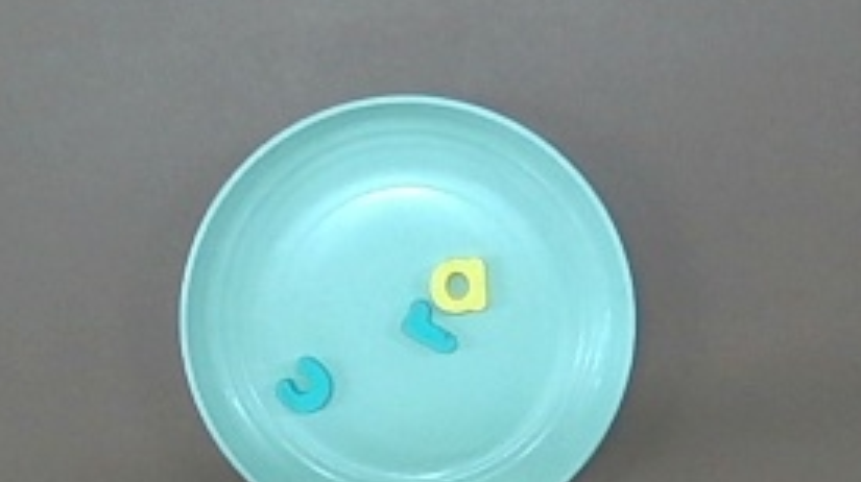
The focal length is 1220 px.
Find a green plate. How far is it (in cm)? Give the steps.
Location: (358, 467)
Opposite edges: (180, 320), (637, 320)
Span in the image = 637 - 180 = 457 px
Physical span ≈ 19.8 cm
Distance from the camera = focal length * physical span / span in the image = 1220 * 19.8 / 457 = 52.9 cm
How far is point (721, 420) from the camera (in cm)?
56.0
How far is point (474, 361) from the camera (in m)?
0.548
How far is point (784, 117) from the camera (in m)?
0.539
